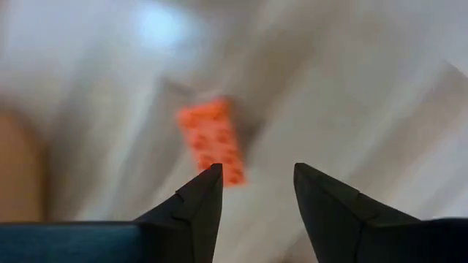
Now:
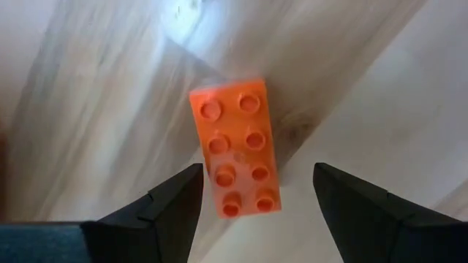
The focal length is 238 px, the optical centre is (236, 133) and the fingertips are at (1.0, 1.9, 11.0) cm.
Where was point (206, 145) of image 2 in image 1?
[190, 143]
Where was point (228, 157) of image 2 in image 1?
[205, 150]
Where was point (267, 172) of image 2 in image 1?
[234, 158]
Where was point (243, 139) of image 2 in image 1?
[214, 139]
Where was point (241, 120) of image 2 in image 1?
[214, 126]
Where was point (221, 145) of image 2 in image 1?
[201, 142]
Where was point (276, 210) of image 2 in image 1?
[242, 183]
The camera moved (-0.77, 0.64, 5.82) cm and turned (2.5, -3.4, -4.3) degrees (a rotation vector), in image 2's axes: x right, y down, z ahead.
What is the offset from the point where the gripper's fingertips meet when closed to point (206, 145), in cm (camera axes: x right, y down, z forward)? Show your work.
In image 1: (190, 143)
Lens distortion: small
With the camera's turn undone = (190, 143) rotated by (-2.5, 3.4, 4.3) degrees = (203, 150)
Shift in y = 150 − 145 = 5 px, too small to triangulate
Estimated depth ≈ 10.1 cm
Right of the camera = (x − centre x) × depth ÷ focal length = (206 − 236) × 10.1 ÷ 238 = -1.3 cm
Down from the camera = (y − centre y) × depth ÷ focal length = (145 − 133) × 10.1 ÷ 238 = 0.5 cm
Offset = (right, down, depth) − fingertips = (-1.3, 0.5, 10.1) − (1.0, 1.9, 11.0) = (-2.3, -1.4, -0.9) cm
If I closed now, would that point be between the fingertips? maybe
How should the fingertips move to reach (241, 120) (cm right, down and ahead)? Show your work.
In image 1: (214, 126)
Lens distortion: small
With the camera's turn undone = (214, 126) rotated by (-2.5, 3.4, 4.3) degrees = (228, 135)
Shift in y = 135 − 120 = 15 px
Pixels from centre = 135 − 133 = 2 px
Depth = (focal length × move down − pixels from centre × move ahead) ÷ shift = (238 × 0.64 − 2 × 5.82) ÷ 15 = (152.32 − 11.64) ÷ 15 = 140.68 ÷ 15 = 9.4 cm
Right of the camera = (x − centre x) × depth ÷ focal length = (241 − 236) × 9.4 ÷ 238 = 0.2 cm
Down from the camera = (y − centre y) × depth ÷ focal length = (120 − 133) × 9.4 ÷ 238 = -0.5 cm
Offset = (right, down, depth) − fingertips = (0.2, -0.5, 9.4) − (1.0, 1.9, 11.0) = (-0.8, -2.4, -1.6) cm
If I closed now, would that point be between the fingertips? no
